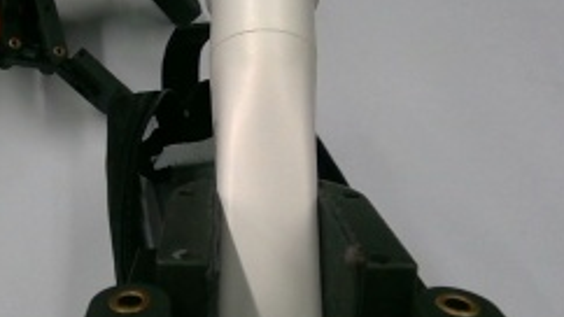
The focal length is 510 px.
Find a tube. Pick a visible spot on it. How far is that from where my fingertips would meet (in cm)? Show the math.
Where the fingertips would meet: at (253, 213), depth ~ 11.2 cm
Tube: at (264, 138), depth ~ 9.7 cm
Forward = object depth - fingertip depth = 9.7 - 11.2 = -1.5 cm
Right of the fingertips ~ 0.1 cm
Down from the fingertips ~ -1.5 cm
Distance = sqrt(forward**2 + right**2 + down**2) = sqrt((-1.5)**2 + 0.1**2 + (-1.5)**2) = 2.1 cm
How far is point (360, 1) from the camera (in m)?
0.34
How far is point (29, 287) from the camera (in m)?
0.23
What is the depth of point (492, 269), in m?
0.22
